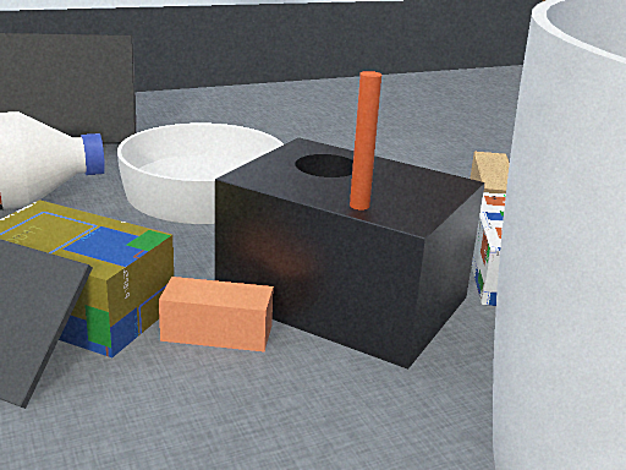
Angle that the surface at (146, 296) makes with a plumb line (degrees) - 0°
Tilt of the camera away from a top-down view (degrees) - 64°
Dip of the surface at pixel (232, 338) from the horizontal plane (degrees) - 90°
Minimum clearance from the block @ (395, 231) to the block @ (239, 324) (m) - 0.006 m
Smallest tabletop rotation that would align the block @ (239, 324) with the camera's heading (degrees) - 85°
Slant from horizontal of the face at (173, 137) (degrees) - 85°
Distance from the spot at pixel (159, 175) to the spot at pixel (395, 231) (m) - 0.219 m
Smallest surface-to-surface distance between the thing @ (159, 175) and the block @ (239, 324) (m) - 0.118 m
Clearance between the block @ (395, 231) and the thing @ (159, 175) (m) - 0.046 m
